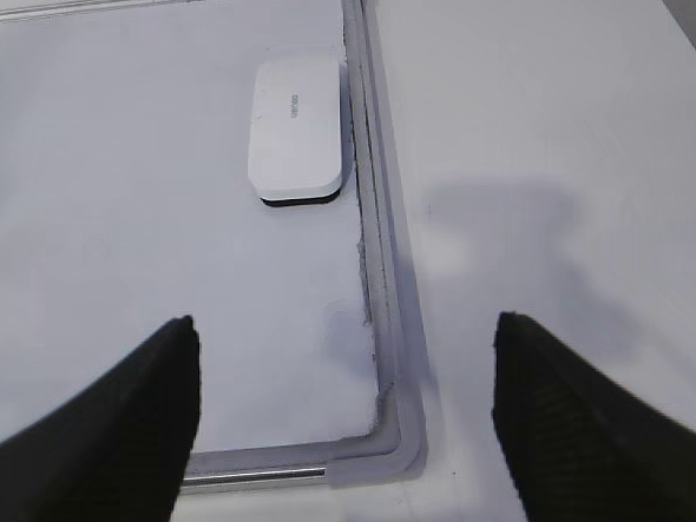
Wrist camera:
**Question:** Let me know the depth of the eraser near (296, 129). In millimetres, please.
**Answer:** 391mm from the camera.

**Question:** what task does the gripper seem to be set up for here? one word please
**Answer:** wiping

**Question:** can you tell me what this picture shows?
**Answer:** a white eraser with a dark underside rests on a grey-framed whiteboard on a pale surface, with two dark gripper fingers at the bottom of the view.

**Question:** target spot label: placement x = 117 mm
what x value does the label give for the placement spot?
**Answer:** the label gives an x value of 117 mm.

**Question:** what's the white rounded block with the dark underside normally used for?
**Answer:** it's normally used to wipe marker off a whiteboard.

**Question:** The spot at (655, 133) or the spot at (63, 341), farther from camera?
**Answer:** The spot at (655, 133) is the more distant one.

